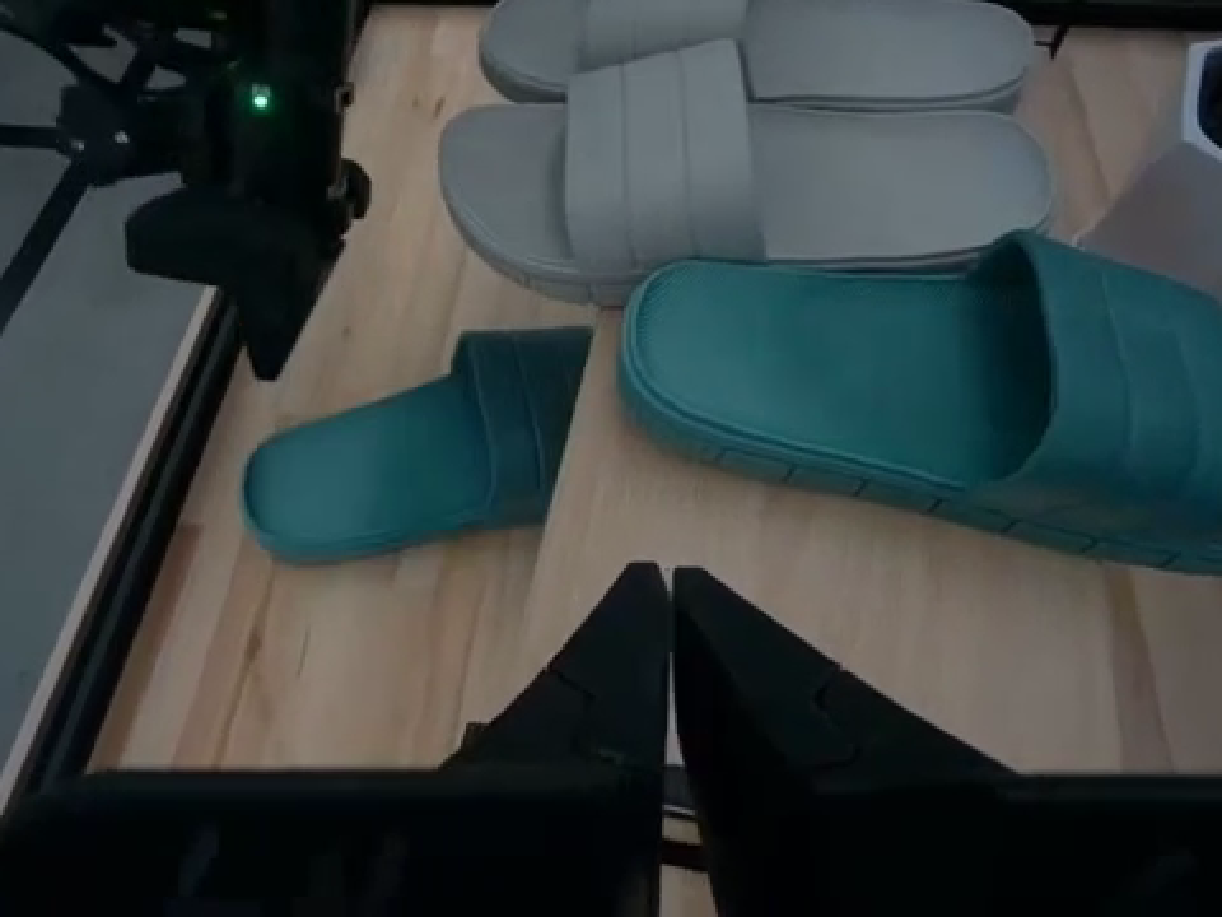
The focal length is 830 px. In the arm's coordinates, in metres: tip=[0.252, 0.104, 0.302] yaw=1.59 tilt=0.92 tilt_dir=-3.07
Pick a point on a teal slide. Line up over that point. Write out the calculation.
Teal slide: pixel (294, 485)
Going straight down, the gripper lands at: (661, 876)
Gap right in the picture ~ -0.193 m
Gap up in the picture ~ 0.189 m
Picture right, in the arm's axes = (cos(yaw), sin(yaw)) = (cos(1.59), sin(1.59)) = (-0.019, 1.000)
Picture up, in the arm's axes = (-sin(yaw), cos(yaw)) = (-1.000, -0.019)
Move = gap right * picture right + gap up * picture up = -0.193 * (-0.019, 1.000) + 0.189 * (-1.000, -0.019) = (-0.185, -0.197) m
Goal = tip + move = (0.252, 0.104) + (-0.185, -0.197) = (0.067, -0.093) m
Length of the move = sqrt((-0.185)**2 + (-0.197)**2) = 0.270 m
Already lined up (within 0.02 m)? 0.270 >= 0.02, so no
